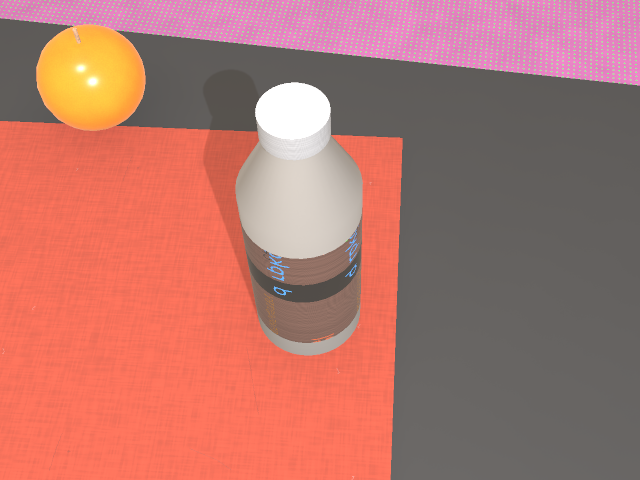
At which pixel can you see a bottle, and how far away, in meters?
[301,223], 0.369 meters

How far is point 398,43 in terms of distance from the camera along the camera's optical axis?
1.854 metres

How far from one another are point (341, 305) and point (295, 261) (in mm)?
56

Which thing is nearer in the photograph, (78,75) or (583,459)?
(583,459)

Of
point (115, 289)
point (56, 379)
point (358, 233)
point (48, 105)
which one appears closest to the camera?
point (358, 233)

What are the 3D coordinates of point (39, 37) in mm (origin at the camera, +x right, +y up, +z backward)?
(-197, 142, -611)

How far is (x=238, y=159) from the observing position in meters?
0.543

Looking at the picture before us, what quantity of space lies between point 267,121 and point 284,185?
3.0 cm

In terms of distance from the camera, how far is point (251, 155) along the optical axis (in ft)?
1.232

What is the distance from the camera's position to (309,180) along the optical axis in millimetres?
359

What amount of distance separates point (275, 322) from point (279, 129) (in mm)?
135

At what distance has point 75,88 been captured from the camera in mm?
513

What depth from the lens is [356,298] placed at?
0.449m

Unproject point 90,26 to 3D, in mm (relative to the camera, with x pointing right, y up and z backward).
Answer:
(-140, 130, -530)

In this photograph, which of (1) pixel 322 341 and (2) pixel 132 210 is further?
(2) pixel 132 210

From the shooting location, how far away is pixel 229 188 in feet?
1.741

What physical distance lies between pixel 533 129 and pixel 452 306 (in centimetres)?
14.1

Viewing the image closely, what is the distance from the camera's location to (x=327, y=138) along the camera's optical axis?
351 millimetres
